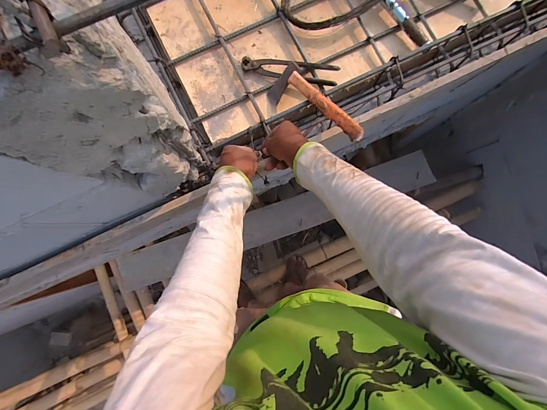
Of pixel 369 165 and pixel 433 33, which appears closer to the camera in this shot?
pixel 433 33

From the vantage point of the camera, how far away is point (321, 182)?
384 mm

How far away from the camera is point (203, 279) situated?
315 mm

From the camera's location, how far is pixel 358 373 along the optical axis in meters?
0.200

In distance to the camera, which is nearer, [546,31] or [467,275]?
[467,275]

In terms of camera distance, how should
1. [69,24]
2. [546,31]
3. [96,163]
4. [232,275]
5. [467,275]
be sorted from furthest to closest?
1. [546,31]
2. [232,275]
3. [96,163]
4. [467,275]
5. [69,24]

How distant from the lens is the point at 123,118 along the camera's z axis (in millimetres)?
244

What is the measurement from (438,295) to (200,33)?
29.10 inches

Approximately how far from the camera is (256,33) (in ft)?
2.153

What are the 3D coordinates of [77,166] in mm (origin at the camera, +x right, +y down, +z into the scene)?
(-209, -41, 282)

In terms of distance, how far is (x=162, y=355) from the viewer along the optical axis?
0.244 metres

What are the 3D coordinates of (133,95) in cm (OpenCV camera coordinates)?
(-11.7, -9.1, 22.0)

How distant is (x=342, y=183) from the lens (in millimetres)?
355

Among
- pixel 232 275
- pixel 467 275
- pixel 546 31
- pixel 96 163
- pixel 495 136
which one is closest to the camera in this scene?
pixel 467 275

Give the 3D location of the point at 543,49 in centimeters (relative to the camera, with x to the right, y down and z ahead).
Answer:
(94.2, -54.2, 92.4)

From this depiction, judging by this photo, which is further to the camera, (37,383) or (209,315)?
(37,383)

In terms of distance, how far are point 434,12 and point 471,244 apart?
697 mm

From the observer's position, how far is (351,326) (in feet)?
0.931

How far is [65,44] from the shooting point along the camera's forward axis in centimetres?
17.3

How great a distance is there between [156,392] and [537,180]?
5.094ft

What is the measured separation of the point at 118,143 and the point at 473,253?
0.361 metres

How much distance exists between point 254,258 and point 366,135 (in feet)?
2.507

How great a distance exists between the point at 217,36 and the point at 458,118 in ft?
4.386
